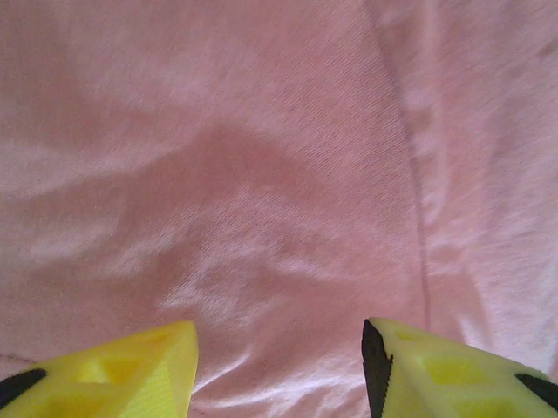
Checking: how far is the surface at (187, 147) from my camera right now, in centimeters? 10 centimeters
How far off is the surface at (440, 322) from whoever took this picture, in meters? 0.16 meters
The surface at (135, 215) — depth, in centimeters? 10 centimeters
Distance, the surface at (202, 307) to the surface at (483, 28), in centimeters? 13 centimeters
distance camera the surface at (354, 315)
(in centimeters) 14 centimeters
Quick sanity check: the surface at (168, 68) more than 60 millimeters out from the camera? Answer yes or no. yes
